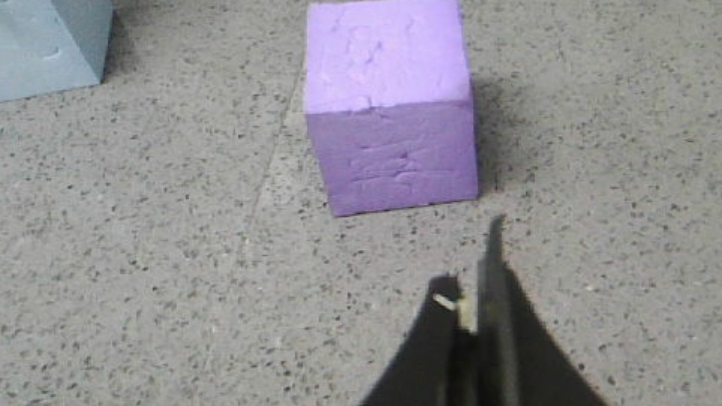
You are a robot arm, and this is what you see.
Would moving the blue block at <51, 17> a bit to the right, as the camera sees it, bring it sideways closer to the purple cube at <387, 99>?
[A] yes
[B] no

A

If this image were a map with north pointing up, which of the purple cube at <387, 99> or the blue block at <51, 17> would lie further north?
[A] the purple cube
[B] the blue block

B

In a Ken Burns effect going from the purple cube at <387, 99> to the blue block at <51, 17>, does the view drift left or right?
[A] left
[B] right

A

